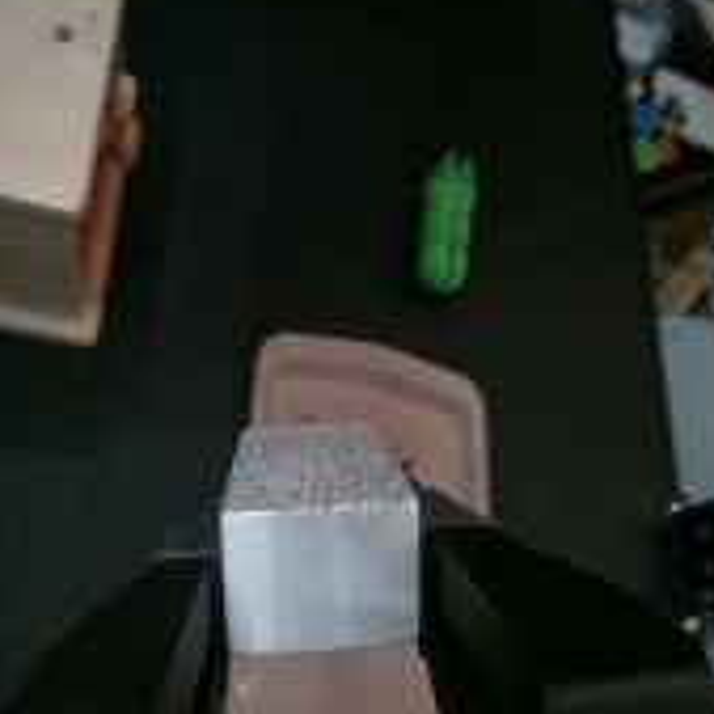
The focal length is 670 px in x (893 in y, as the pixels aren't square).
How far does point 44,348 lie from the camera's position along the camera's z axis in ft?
1.13

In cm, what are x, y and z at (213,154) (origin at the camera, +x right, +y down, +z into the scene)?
(-9.1, -9.6, 42.0)

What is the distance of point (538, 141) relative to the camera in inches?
20.56

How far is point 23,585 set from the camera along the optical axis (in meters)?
0.31

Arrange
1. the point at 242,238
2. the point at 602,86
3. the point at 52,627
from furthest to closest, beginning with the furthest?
the point at 602,86, the point at 242,238, the point at 52,627

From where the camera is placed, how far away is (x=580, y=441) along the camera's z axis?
45.0cm

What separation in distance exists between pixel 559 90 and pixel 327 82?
197 mm

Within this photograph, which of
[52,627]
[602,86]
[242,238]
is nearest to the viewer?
[52,627]

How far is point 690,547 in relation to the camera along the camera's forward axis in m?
0.44

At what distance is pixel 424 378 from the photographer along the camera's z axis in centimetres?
41.5

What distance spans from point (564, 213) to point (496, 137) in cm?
6.5

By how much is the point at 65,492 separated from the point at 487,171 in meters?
0.33

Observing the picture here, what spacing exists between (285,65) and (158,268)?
15.3cm

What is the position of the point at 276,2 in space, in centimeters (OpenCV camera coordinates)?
(-5.8, -18.9, 48.0)

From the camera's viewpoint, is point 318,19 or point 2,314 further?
point 318,19

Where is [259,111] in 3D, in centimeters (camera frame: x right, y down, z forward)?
(-6.5, -12.1, 44.4)

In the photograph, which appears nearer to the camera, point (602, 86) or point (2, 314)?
point (2, 314)

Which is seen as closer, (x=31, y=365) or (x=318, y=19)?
(x=31, y=365)

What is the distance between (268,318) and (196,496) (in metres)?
0.09

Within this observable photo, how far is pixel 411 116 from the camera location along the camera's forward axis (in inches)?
19.17

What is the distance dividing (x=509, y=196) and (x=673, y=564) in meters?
0.22

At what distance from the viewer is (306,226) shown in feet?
1.40

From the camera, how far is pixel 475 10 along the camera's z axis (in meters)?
0.55
